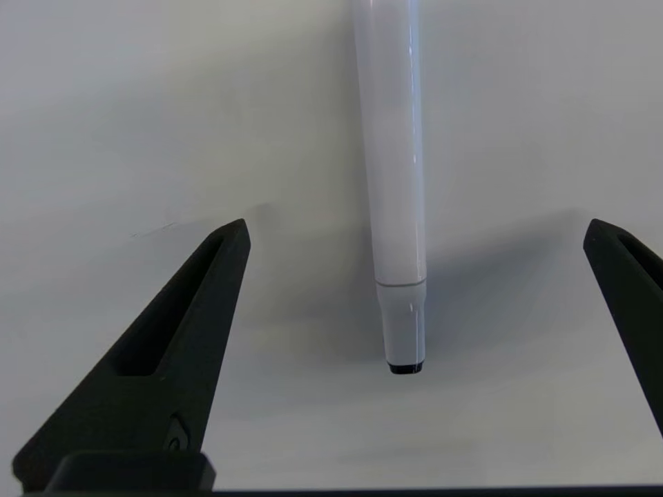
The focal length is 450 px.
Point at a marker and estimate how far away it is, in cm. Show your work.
Pixel: (394, 172)
Edges: (367, 187), (423, 185)
Size in the image = sqrt((423 - 367)^2 + (187 - 185)^2) = 56 px
Physical size: about 1.6 cm
Distance = focal length * physical size / size in the image = 450 * 1.6 / 56 = 12.9 cm
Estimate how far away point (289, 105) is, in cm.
13.0
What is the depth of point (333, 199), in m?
0.142
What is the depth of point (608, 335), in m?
0.163
